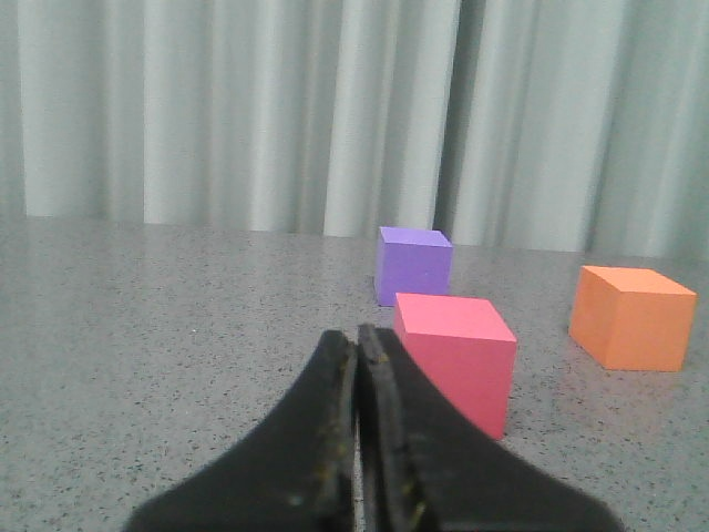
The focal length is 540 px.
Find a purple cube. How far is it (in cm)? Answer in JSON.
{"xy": [414, 257], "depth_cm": 47.7}
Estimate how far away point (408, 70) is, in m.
0.693
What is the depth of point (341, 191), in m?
0.705
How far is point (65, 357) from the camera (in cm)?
35.4
